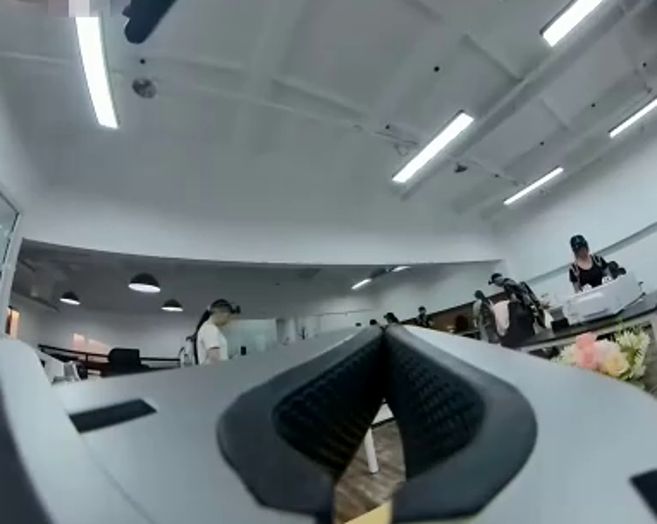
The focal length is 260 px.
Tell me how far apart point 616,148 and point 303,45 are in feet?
19.740

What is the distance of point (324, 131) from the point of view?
345.8 centimetres

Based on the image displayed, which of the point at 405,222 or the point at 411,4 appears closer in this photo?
the point at 411,4

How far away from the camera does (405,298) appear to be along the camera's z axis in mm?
7338

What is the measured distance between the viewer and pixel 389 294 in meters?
7.297

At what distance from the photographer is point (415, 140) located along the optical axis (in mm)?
3548

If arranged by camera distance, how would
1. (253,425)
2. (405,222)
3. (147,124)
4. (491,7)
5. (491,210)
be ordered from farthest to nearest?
(491,210)
(405,222)
(147,124)
(491,7)
(253,425)

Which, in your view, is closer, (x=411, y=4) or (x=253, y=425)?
(x=253, y=425)

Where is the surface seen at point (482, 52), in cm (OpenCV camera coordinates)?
(176.8, -245.1, 207.2)

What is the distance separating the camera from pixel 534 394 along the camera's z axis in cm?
6.4

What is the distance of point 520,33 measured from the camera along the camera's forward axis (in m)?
1.716

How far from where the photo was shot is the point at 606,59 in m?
1.592

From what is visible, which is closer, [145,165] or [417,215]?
[145,165]

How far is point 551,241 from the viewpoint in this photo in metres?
4.603

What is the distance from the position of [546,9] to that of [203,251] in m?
5.087

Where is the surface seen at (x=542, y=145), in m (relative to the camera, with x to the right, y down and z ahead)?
(4.024, -2.066, 3.522)

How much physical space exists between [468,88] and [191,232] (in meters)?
4.147

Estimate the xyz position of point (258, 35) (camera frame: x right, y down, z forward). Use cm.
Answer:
(-84.6, -226.0, 206.6)

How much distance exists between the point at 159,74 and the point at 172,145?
44.86 inches

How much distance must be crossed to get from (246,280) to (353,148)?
4.293m

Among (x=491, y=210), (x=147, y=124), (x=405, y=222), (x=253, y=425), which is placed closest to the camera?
(x=253, y=425)

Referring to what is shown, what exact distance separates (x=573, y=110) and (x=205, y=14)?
17.871 feet

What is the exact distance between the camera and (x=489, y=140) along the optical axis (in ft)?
11.450
